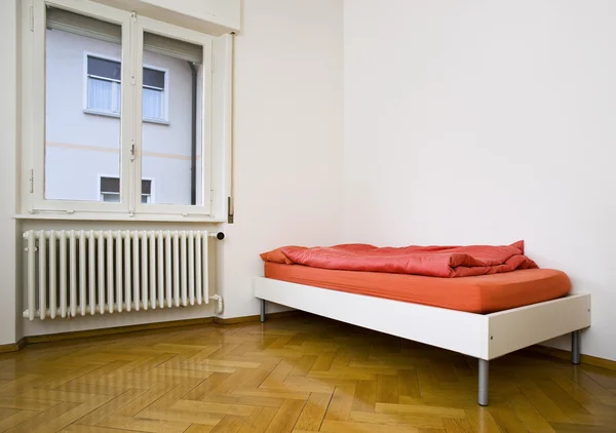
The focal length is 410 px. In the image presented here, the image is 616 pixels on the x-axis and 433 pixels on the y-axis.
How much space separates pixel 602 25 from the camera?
203cm

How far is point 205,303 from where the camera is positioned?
2.93 metres

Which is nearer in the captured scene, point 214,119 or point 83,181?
point 83,181

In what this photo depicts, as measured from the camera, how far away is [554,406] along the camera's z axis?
151 cm

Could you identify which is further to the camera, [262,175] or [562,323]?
[262,175]

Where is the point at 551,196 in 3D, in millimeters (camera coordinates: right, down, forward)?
(1297, -106, 2188)

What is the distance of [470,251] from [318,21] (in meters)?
2.42

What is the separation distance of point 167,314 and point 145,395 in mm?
1257

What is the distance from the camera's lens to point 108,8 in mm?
2674

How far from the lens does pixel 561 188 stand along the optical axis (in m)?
2.15

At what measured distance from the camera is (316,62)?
11.4 feet

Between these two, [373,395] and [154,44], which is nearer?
[373,395]

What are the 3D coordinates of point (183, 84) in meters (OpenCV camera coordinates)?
(-0.92, -0.97, 3.03)

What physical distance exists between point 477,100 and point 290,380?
78.4 inches

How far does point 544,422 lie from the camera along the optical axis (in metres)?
1.39

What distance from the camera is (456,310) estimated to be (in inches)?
63.3

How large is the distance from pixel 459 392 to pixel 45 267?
7.51 ft

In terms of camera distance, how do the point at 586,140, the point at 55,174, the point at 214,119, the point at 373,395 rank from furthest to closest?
the point at 214,119 → the point at 55,174 → the point at 586,140 → the point at 373,395

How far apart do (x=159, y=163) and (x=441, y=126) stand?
77.4 inches

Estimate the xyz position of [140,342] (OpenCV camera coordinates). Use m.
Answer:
(-1.00, 0.75, 2.45)

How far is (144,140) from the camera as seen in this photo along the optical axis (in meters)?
2.81

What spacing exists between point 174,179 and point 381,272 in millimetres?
1698

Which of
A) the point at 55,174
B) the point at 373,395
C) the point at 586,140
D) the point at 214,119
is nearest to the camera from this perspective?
the point at 373,395
